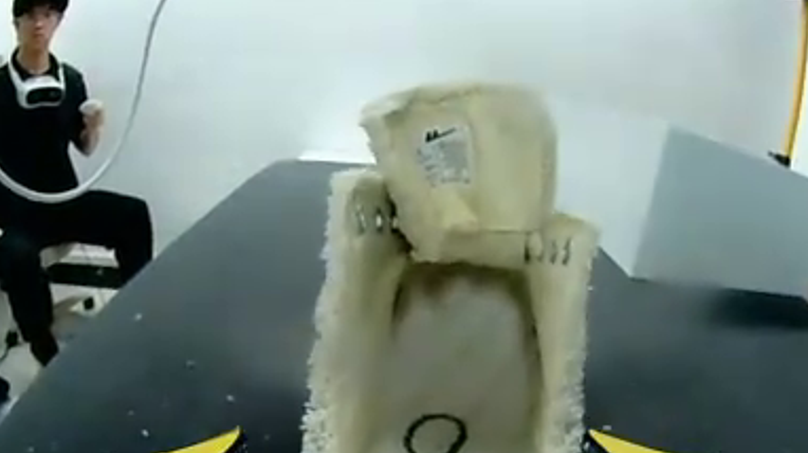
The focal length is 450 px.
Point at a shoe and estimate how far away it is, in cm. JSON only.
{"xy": [449, 394], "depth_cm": 19.7}
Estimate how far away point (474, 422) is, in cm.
18.1
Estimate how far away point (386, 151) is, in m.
0.17
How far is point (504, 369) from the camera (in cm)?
21.8
